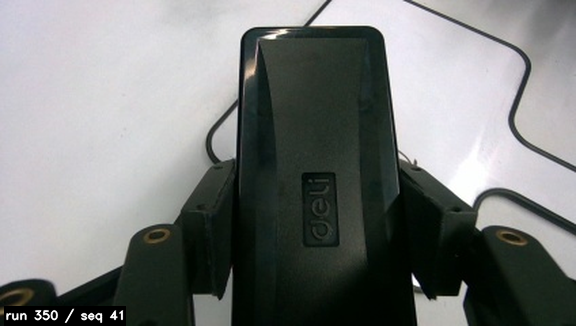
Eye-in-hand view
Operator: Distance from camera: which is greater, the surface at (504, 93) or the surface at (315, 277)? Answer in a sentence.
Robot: It would be the surface at (504, 93).
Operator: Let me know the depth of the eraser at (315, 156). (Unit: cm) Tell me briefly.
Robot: 7.8 cm.
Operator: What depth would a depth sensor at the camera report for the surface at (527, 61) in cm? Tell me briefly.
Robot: Roughly 22.3 cm.
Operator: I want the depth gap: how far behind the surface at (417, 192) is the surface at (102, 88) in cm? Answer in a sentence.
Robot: That's about 13.3 cm.
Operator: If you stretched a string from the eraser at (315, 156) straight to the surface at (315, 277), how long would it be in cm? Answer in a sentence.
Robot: I'd say 3.0 cm.
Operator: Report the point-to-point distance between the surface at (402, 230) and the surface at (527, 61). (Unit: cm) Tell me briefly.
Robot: Close to 23.4 cm.
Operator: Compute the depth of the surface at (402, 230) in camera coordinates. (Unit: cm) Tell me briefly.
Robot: 7.4 cm, roughly.
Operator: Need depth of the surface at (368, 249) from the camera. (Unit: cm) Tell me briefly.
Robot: Somewhere near 7.1 cm.
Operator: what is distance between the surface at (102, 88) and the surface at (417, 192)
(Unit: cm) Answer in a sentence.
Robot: That's roughly 21.8 cm.
